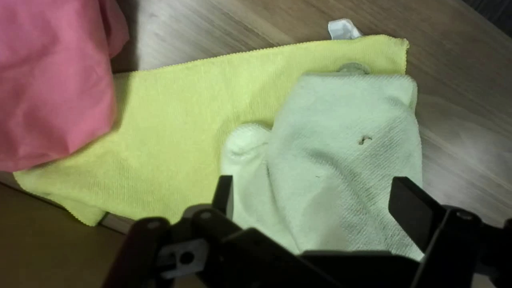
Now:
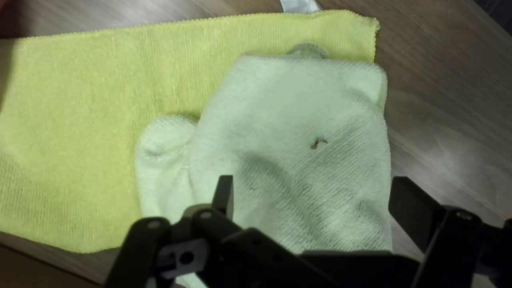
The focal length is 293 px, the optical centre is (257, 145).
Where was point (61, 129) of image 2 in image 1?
[163, 138]
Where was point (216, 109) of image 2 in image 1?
[286, 117]
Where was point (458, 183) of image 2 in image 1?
[480, 168]
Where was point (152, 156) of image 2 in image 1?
[236, 155]
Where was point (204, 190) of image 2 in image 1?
[279, 179]
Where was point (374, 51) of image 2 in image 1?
[405, 64]
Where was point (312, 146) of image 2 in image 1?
[359, 142]
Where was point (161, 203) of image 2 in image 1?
[241, 191]
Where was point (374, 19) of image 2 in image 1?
[404, 39]
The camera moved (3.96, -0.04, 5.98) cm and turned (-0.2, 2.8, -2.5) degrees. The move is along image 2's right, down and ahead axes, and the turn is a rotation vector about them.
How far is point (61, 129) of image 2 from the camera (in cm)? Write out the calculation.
Match in image 1: (163, 138)
Lens distortion: small
With the camera's turn undone = (163, 138) rotated by (0.2, -2.8, 2.5) degrees = (147, 132)
Shift in x = 147 - 61 = 86 px
Pixels from centre = 147 - 257 = -110 px
Depth = (focal length · move right - pixels from centre · move ahead) / shift = (293 · 3.96 - (-110) · 5.98) / 86 = (1160.28 - (-657.8)) / 86 = 1818.08 / 86 = 21.1 cm
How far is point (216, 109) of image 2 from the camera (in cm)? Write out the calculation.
Match in image 1: (286, 117)
Lens distortion: small
With the camera's turn undone = (286, 117) rotated by (0.2, -2.8, 2.5) degrees = (273, 117)
Shift in x = 273 - 216 = 57 px
Pixels from centre = 273 - 257 = 16 px
Depth = (focal length · move right - pixels from centre · move ahead) / shift = (293 · 3.96 - 16 · 5.98) / 57 = (1160.28 - 95.68) / 57 = 1064.6 / 57 = 18.7 cm
